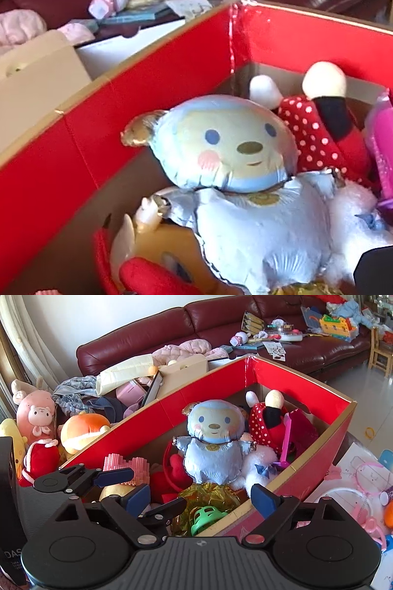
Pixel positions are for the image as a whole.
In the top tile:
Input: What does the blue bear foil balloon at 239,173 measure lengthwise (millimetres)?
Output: Approximately 100 mm.
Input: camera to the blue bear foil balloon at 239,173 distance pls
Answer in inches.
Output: That's 10.3 in.
